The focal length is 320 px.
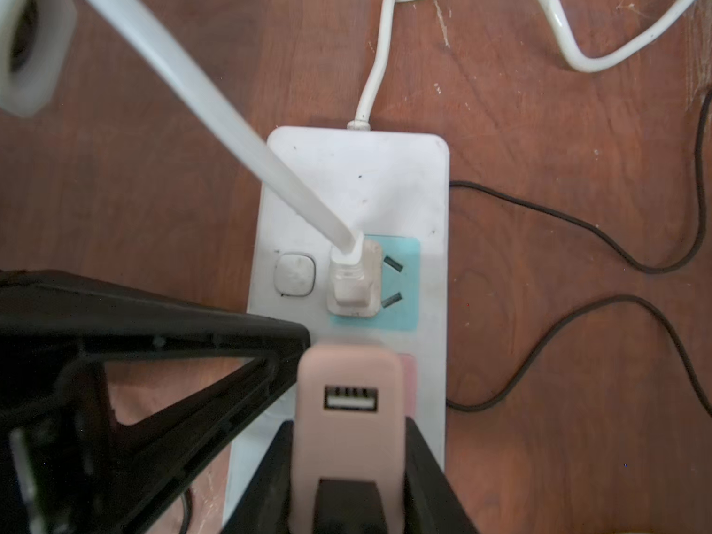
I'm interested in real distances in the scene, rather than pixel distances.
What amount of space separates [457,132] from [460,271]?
0.069 metres

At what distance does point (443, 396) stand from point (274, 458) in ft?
0.207

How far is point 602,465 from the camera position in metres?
0.143

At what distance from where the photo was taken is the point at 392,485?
6.8cm

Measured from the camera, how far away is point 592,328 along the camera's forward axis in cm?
15.2

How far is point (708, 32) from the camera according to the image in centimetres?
17.8

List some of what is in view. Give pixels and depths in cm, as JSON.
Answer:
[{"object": "pink USB adapter", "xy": [349, 397], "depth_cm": 7.2}, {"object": "white plug", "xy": [352, 280], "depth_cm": 10.3}]

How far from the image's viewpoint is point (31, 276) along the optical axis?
7.7 cm

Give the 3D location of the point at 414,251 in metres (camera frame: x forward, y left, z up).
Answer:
(0.124, -0.023, 0.006)

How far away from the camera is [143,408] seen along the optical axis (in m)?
0.144

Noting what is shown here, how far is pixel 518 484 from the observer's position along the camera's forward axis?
14.1cm

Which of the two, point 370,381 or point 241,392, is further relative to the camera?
point 241,392

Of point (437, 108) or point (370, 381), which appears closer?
point (370, 381)

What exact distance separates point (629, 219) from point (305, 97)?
0.177 meters

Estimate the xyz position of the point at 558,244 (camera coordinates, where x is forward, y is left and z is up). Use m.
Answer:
(0.158, -0.101, 0.011)

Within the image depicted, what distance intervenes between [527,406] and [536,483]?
0.030 m

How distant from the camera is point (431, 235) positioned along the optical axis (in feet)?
0.410

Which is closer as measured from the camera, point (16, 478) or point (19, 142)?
point (16, 478)
